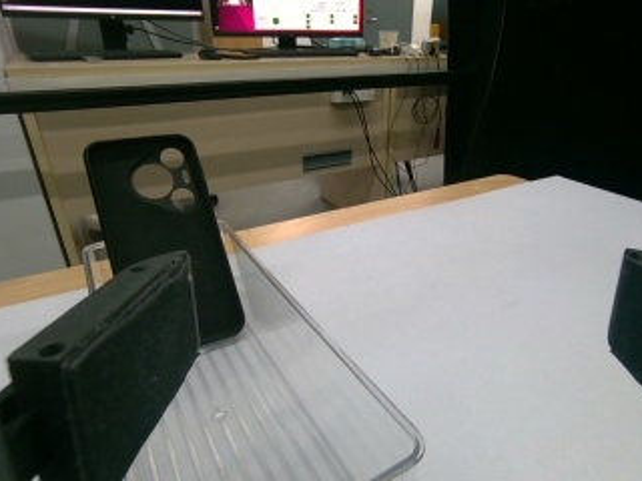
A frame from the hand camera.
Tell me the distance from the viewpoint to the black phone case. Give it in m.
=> About 0.34 m.
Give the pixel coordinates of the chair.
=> Not in this picture.
